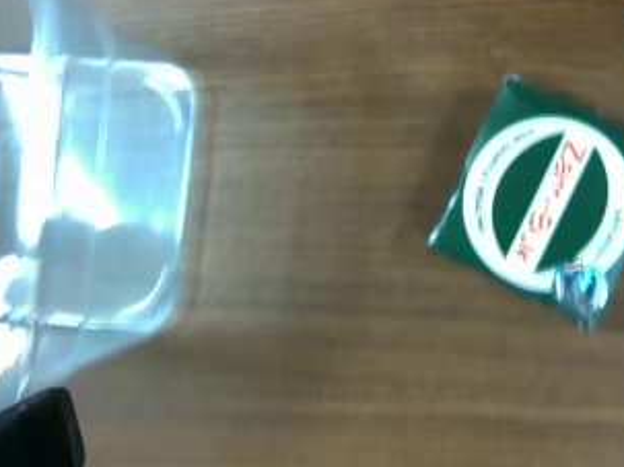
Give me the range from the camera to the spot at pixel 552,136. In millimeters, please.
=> Roughly 202 millimeters.
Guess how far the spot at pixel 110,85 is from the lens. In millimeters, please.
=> Roughly 287 millimeters.
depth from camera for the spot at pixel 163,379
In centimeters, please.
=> Roughly 28.3 centimeters.
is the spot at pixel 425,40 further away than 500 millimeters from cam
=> Nope.
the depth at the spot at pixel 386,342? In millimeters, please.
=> Roughly 253 millimeters.
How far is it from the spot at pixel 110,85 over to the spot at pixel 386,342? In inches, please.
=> Roughly 6.1 inches.
